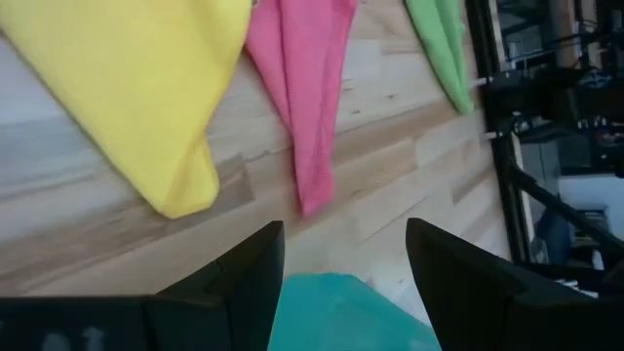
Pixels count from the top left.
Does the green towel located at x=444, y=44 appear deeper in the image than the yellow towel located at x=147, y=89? yes
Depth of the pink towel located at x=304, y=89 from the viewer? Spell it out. twenty-nine centimetres
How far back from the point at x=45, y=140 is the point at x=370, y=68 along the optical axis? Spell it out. twenty centimetres
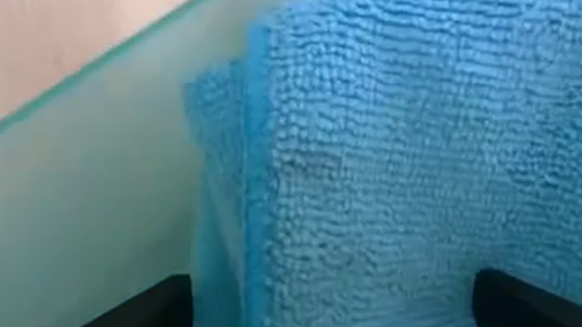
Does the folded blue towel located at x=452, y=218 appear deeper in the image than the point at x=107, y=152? no
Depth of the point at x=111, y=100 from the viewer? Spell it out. fourteen centimetres
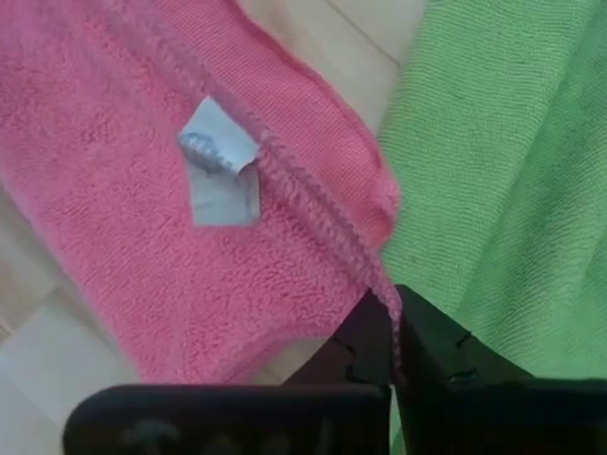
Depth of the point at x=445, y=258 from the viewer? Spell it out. seventeen centimetres
